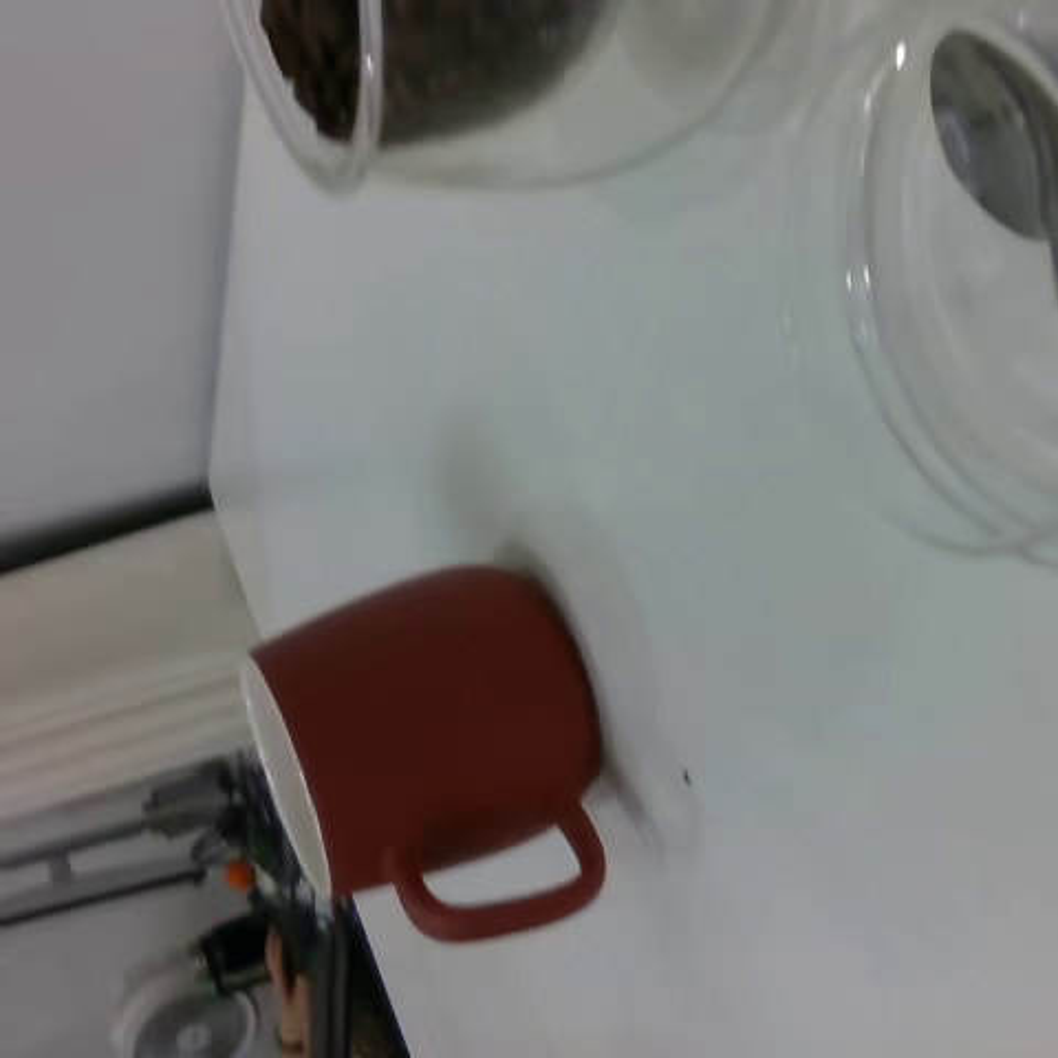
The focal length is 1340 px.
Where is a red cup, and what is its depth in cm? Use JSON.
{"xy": [424, 721], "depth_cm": 38.1}
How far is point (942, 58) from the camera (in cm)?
20.1
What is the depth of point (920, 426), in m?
0.23
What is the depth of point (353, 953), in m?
1.41
